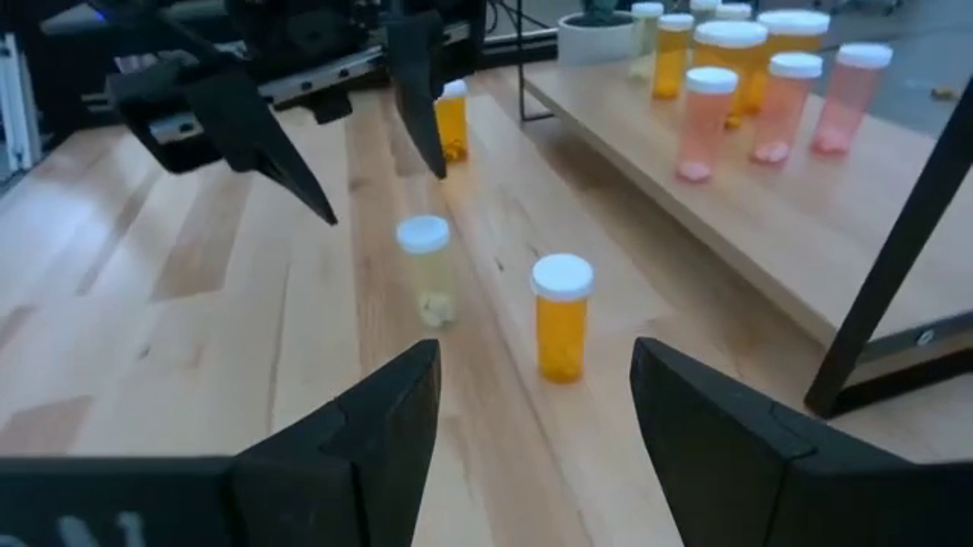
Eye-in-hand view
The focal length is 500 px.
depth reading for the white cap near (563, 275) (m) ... 0.217
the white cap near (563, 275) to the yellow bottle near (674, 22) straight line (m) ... 0.284
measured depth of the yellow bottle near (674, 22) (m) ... 0.385
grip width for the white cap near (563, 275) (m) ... 0.026
